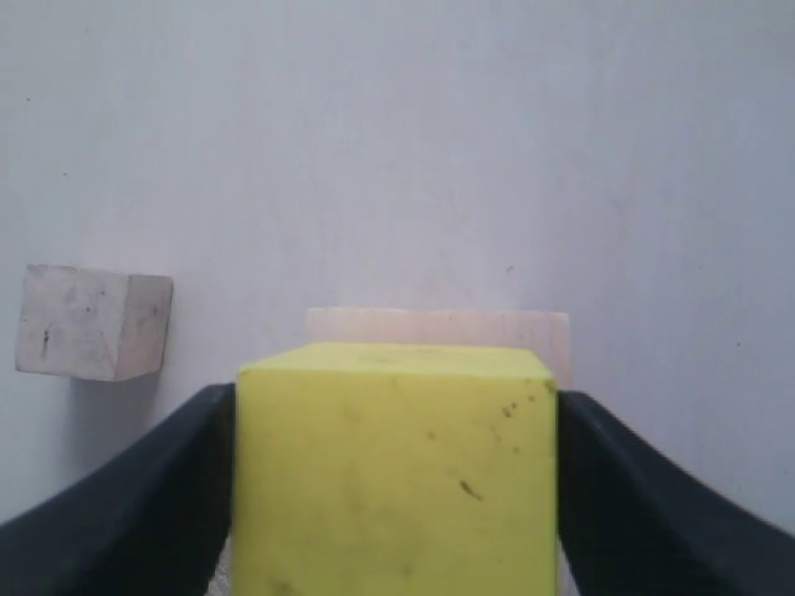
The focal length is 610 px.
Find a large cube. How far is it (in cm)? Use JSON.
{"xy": [390, 427], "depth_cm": 9.8}
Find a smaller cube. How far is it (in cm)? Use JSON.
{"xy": [92, 323], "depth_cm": 22.3}
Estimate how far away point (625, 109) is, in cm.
26.1
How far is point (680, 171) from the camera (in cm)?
25.9
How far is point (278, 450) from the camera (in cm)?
9.9
